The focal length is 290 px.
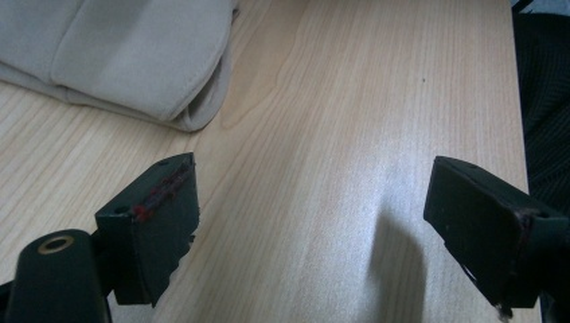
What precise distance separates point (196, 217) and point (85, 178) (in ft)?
0.184

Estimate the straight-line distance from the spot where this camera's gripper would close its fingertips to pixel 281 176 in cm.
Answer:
1.2

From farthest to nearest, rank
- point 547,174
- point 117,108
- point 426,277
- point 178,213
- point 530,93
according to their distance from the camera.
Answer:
1. point 530,93
2. point 547,174
3. point 117,108
4. point 426,277
5. point 178,213

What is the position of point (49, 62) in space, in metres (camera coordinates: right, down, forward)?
(-0.096, -0.040, 0.118)

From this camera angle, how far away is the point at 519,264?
0.062 metres

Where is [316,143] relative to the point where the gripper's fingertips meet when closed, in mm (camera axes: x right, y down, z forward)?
(4, -15, 11)

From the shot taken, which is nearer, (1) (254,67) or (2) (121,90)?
(2) (121,90)

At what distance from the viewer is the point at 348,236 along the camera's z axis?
0.349ft

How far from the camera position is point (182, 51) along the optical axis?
0.386 ft

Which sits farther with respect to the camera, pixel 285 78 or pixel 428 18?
pixel 428 18

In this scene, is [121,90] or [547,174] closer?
[121,90]

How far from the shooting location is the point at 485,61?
155 millimetres

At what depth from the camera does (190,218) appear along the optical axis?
0.274ft

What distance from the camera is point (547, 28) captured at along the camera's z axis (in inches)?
7.76

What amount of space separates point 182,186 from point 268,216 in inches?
1.55

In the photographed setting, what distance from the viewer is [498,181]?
0.075 m

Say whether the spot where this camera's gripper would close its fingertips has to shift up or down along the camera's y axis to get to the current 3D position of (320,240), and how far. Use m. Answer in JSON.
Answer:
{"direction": "down", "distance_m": 0.021}

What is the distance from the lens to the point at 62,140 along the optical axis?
0.120 metres

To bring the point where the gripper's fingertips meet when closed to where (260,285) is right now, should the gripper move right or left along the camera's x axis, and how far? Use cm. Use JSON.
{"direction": "left", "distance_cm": 1.8}

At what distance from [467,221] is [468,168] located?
1.5 cm

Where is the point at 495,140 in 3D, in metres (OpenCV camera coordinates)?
(0.094, -0.009, 0.130)

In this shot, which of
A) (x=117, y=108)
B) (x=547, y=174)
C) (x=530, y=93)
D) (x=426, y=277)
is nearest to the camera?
(x=426, y=277)

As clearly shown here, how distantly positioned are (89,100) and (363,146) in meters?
0.121

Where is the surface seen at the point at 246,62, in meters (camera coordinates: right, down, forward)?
(-0.019, -0.050, 0.147)

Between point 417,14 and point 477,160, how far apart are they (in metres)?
0.099

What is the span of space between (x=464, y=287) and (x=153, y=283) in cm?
9.9

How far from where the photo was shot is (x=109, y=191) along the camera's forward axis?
0.111 m
